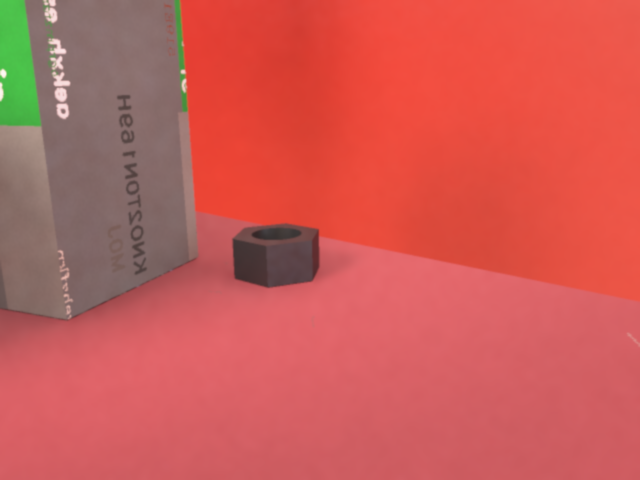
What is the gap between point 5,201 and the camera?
163mm

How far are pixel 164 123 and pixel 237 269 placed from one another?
0.172ft

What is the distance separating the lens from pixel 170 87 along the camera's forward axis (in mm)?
197

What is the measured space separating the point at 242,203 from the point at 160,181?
465 millimetres

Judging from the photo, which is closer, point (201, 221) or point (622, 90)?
point (201, 221)

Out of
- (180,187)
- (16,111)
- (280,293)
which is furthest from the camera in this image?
(180,187)

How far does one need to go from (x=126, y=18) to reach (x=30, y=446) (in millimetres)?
121

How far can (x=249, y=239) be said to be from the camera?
19.3cm

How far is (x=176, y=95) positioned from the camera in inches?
7.89

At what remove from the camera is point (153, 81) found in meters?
0.189

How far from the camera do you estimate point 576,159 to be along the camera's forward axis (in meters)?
0.420

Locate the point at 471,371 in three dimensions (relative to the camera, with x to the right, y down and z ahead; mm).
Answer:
(33, 29, 134)

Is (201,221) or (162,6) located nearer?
(162,6)

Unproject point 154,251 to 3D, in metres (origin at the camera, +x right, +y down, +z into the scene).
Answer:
(-0.053, 0.004, 0.197)

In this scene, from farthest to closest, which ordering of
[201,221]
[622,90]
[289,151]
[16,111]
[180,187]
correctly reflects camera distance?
[289,151], [622,90], [201,221], [180,187], [16,111]

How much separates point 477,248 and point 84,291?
14.48 inches

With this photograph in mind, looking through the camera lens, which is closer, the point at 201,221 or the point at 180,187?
the point at 180,187

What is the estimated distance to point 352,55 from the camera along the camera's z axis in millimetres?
525

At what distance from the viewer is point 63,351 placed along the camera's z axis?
14.7 cm

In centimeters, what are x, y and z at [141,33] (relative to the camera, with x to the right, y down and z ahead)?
(-5.3, -6.2, 18.2)

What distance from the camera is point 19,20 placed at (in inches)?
5.74

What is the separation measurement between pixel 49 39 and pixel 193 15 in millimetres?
537

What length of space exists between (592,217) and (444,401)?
344mm
